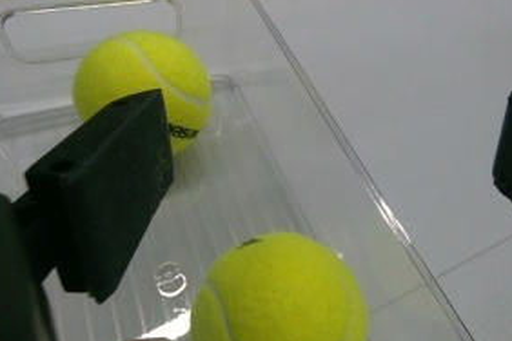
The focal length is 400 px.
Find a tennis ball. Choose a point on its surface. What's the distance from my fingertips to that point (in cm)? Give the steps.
Where the fingertips would meet: at (325, 128), depth ≈ 10.8 cm
Tennis ball: at (278, 311), depth ≈ 12.9 cm
Forward = object depth − fingertip depth = 12.9 − 10.8 = 2.1 cm
Right of the fingertips ≈ -1.4 cm
Down from the fingertips ≈ 5.9 cm
Distance = √(forward² + right² + down²) = √(2.1² + (-1.4)² + 5.9²) = 6.4 cm
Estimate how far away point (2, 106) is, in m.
0.23
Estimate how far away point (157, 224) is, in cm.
20.4
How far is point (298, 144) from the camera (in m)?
0.26
